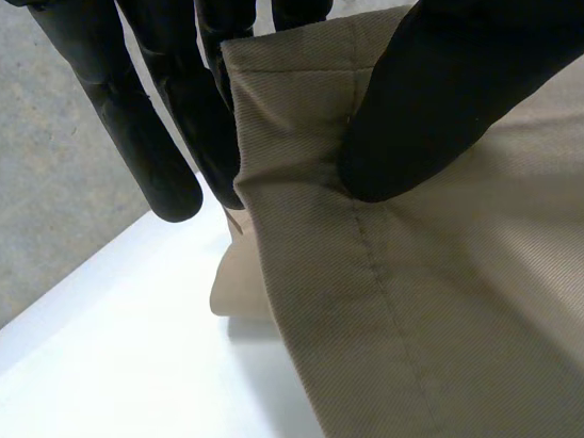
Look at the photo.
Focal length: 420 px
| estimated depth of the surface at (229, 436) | 256mm |
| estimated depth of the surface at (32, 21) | 508mm |
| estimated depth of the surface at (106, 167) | 592mm |
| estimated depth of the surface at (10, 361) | 497mm |
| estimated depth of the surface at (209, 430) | 269mm |
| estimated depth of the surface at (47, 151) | 555mm |
